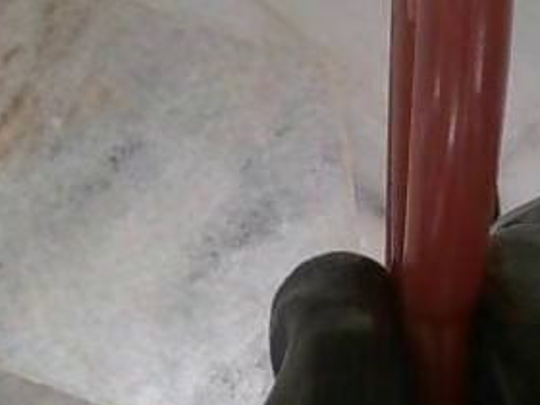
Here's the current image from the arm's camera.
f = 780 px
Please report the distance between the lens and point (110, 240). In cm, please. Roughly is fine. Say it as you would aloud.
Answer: sixty-six centimetres
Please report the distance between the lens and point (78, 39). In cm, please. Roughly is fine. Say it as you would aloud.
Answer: sixty-three centimetres
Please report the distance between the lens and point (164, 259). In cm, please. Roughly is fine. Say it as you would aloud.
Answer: sixty-five centimetres
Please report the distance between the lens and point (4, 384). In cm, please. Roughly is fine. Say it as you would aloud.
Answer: sixty-nine centimetres
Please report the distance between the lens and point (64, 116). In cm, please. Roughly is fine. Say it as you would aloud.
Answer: sixty-four centimetres
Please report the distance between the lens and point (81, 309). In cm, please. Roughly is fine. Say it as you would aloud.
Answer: sixty-seven centimetres
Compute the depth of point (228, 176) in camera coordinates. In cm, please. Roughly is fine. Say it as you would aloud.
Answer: sixty-two centimetres
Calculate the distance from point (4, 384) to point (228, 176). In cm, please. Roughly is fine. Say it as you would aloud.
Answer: twenty-seven centimetres
